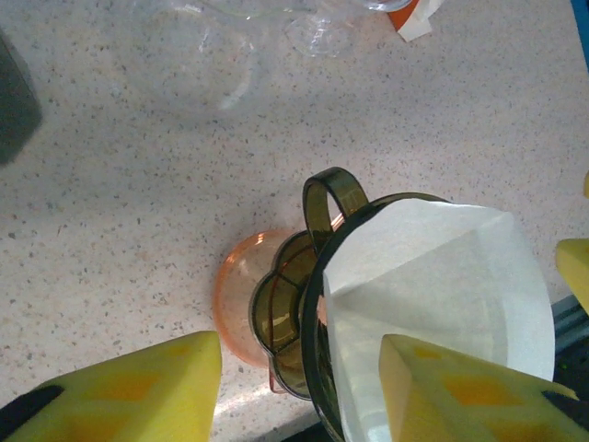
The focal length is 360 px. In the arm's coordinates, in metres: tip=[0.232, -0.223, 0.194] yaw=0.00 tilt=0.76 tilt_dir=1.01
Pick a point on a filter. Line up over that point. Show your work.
Filter: pixel (442, 277)
Spot straight below the gripper: (184, 302)
Offset right in the image ≈ 0.089 m
Offset up in the image ≈ 0.019 m
Image right, in the arm's axes = (cos(yaw), sin(yaw)) = (cos(0.00), sin(0.00)) = (1.000, 0.000)
Image up, in the arm's axes = (-sin(yaw), cos(yaw)) = (0.000, 1.000)
Move = offset right × image right + offset up × image up = 0.089 × (1.000, 0.000) + 0.019 × (0.000, 1.000) = (0.089, 0.019) m
Goal = tip + move = (0.232, -0.223) + (0.089, 0.019) = (0.321, -0.204) m
Distance to move = √(0.089² + 0.019²) = 0.091 m
Lined up to begin with (within 0.02 m)? 0.091 ≥ 0.02, so no
